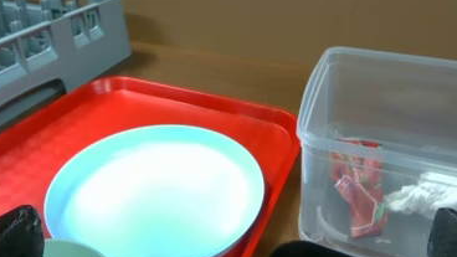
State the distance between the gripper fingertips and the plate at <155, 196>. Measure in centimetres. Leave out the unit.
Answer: 28.4
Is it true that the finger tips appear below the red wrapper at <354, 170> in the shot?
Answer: yes
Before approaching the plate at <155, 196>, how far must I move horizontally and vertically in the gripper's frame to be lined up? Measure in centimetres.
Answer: 7.3 left, 17.5 down
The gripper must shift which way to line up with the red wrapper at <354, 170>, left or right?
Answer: right
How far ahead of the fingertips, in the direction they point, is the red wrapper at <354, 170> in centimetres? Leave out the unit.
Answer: 15.2
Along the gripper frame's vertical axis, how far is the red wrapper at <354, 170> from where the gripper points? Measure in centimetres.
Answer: 10.0 down
